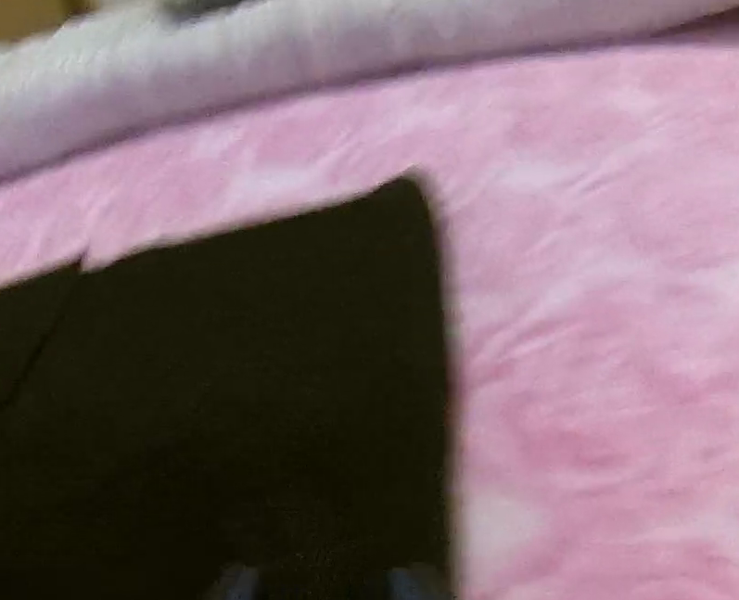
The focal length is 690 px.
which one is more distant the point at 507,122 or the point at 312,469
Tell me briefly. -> My answer is the point at 507,122.
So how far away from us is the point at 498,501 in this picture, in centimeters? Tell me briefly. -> Looks like 21.8 cm.
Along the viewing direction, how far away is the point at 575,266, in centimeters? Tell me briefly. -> The depth is 32.5 cm.
